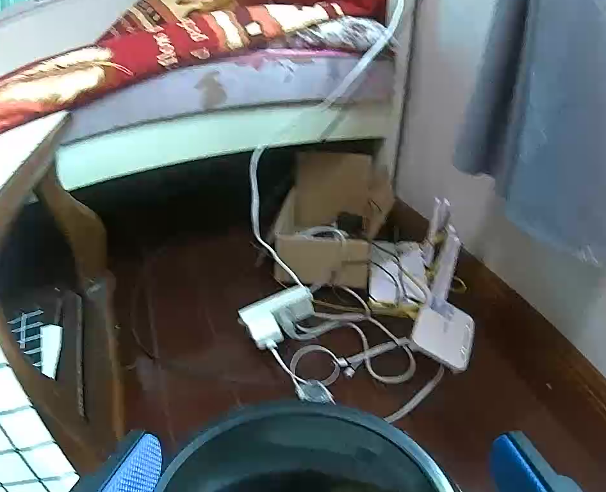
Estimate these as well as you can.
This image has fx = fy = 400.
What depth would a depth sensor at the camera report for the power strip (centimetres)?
About 70.4 cm.
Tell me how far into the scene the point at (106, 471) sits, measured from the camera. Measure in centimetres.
Approximately 7.5 cm.
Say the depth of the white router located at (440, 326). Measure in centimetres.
68.6 cm or so.
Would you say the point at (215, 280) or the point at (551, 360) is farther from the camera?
That would be the point at (215, 280).
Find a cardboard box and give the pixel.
(321, 243)
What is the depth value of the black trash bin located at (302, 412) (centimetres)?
Roughly 31.3 cm.
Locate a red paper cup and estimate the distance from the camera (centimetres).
I don't see the red paper cup anywhere in the frame.
